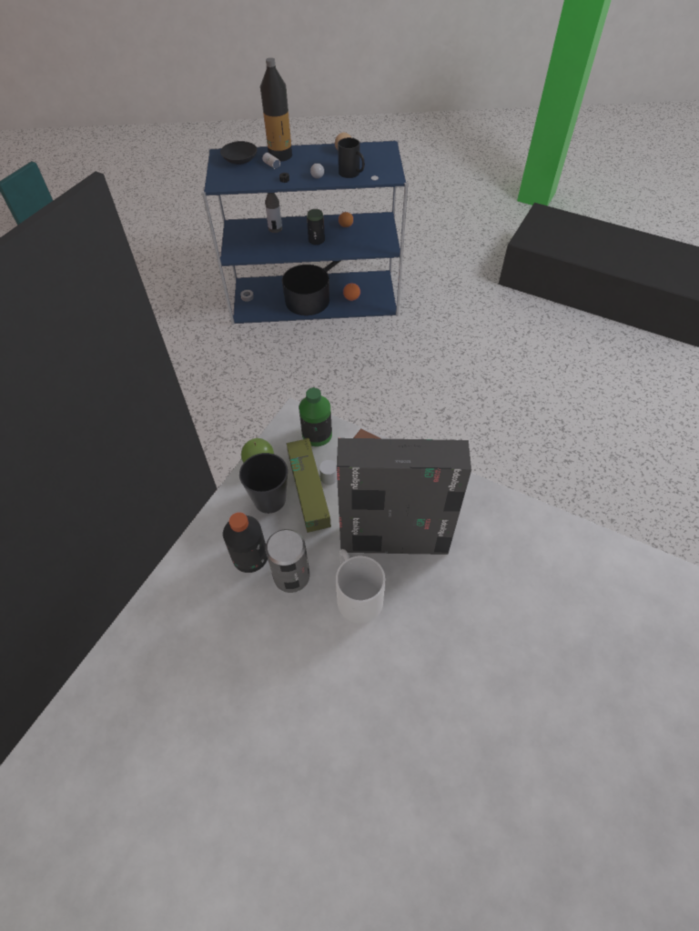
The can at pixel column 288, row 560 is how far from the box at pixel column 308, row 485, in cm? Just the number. 21.3
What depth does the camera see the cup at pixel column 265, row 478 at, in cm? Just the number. 116.5
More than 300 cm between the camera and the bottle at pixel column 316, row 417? No
